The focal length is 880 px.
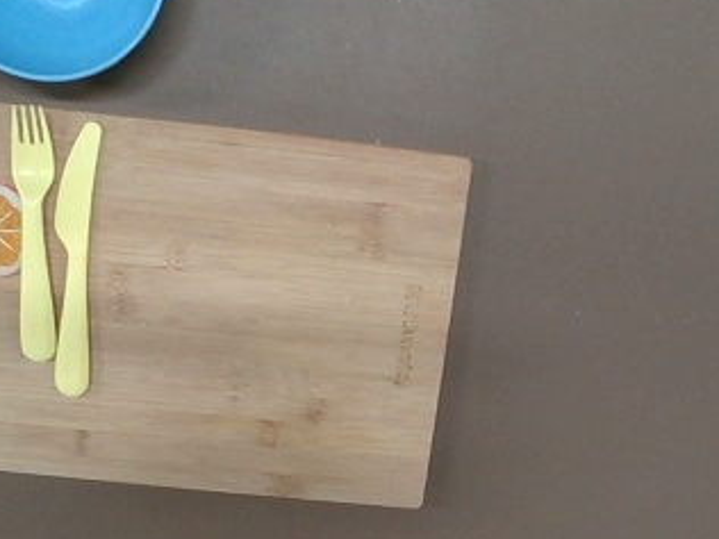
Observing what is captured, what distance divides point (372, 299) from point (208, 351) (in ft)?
0.368

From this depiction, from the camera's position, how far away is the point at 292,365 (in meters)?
0.578

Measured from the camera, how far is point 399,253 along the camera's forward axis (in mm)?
572

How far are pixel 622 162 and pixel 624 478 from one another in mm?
220

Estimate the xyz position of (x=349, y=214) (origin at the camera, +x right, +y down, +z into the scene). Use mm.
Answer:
(-7, -34, 566)

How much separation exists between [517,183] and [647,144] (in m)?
0.088

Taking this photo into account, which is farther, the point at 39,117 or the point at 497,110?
the point at 497,110

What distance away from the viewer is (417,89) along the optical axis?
570mm

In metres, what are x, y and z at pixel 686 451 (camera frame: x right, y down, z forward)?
(0.231, 0.129, 0.619)

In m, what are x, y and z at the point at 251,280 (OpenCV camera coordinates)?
(-0.070, 0.008, 0.567)

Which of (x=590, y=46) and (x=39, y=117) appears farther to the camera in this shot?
(x=590, y=46)

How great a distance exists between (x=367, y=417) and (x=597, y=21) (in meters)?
0.294

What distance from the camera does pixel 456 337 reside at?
594 millimetres

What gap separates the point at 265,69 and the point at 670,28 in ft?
0.847

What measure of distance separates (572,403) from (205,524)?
267 mm

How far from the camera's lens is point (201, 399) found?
22.73 inches

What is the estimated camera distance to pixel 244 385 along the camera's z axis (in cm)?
57.8

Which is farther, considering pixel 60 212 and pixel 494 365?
pixel 494 365

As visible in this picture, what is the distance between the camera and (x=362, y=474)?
1.947 ft

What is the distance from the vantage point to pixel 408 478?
59.6 cm

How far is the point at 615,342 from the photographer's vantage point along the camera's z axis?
23.78 inches
